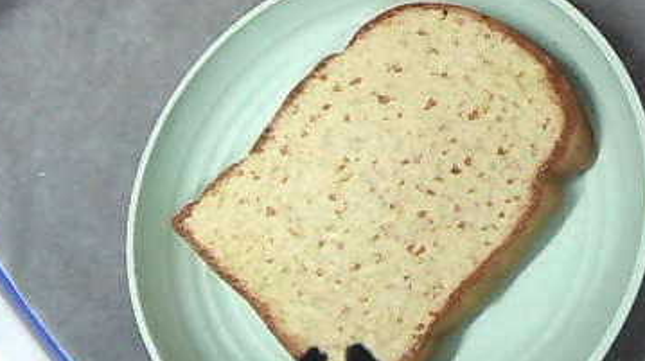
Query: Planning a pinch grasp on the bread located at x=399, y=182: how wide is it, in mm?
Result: About 139 millimetres
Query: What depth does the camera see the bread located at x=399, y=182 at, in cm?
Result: About 29.3 centimetres
